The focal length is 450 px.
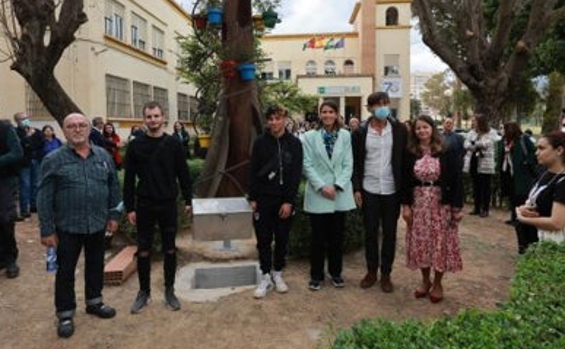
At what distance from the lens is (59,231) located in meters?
3.86

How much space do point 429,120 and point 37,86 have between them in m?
7.31

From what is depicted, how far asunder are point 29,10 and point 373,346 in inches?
332

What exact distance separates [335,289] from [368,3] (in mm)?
30357

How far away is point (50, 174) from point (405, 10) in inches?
1264

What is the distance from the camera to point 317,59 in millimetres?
35858

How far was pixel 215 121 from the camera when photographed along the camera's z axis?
6.37 meters

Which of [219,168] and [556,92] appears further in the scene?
[556,92]

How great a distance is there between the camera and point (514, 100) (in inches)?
1004

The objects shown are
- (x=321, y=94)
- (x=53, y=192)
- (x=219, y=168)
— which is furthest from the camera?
(x=321, y=94)

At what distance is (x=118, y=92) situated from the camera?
59.7 feet

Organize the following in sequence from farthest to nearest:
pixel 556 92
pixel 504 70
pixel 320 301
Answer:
pixel 556 92 → pixel 504 70 → pixel 320 301

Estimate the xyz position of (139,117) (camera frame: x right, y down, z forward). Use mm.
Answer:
(-6526, -2606, 20032)

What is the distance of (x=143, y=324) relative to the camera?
158 inches

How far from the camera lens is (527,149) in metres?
6.84

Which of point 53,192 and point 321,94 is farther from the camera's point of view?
point 321,94

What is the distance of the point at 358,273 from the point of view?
5.32 metres

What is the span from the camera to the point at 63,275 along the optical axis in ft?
12.8

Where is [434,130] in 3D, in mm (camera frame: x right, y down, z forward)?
(1465, -432, 4390)

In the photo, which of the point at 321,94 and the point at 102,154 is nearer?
the point at 102,154

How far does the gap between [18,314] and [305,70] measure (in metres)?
33.7

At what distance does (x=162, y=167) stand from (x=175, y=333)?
1.47m

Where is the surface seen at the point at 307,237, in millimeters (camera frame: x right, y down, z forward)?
(299, 771, 5650)
